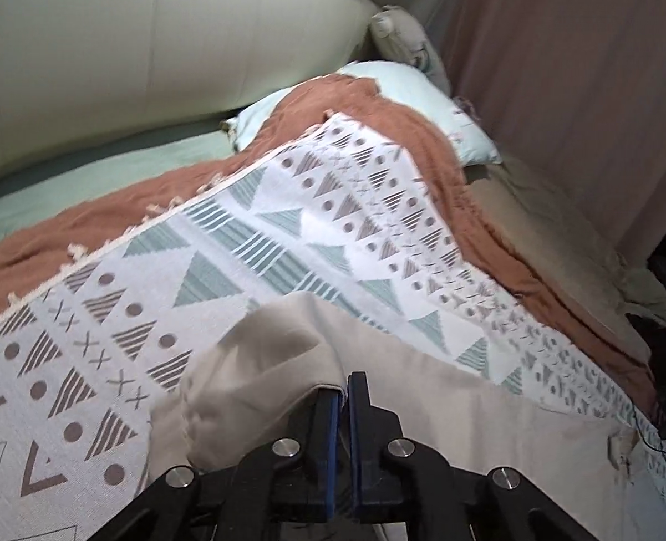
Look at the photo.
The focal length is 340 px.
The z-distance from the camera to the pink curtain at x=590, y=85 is 89.2 centimetres.
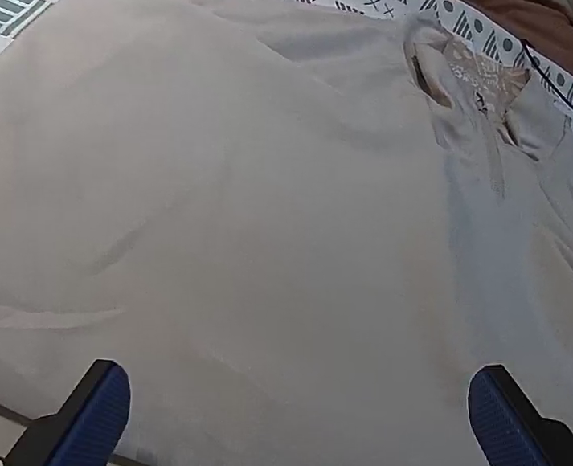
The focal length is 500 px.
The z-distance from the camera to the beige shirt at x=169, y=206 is 20.7 centimetres.
